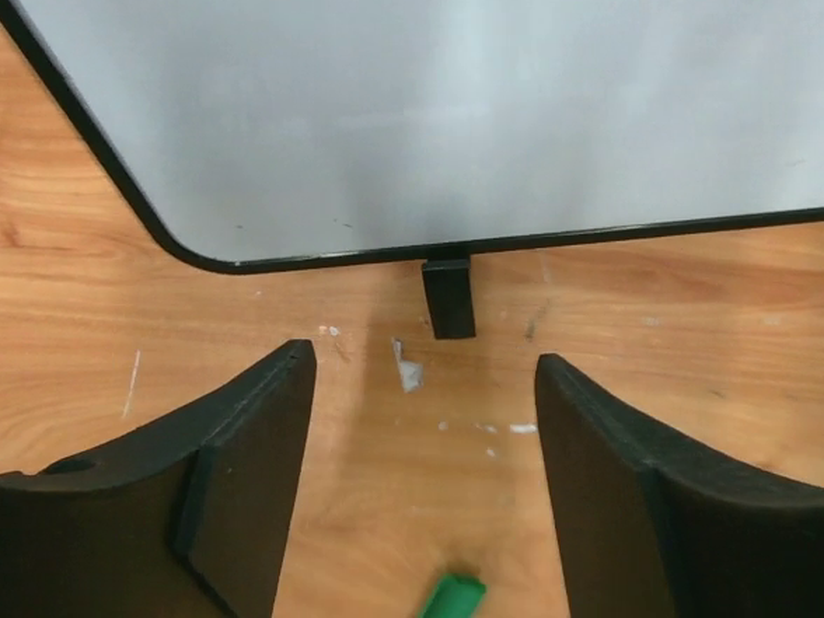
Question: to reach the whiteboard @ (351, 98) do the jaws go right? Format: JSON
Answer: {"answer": false}

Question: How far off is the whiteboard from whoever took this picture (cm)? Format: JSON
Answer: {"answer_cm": 13.1}

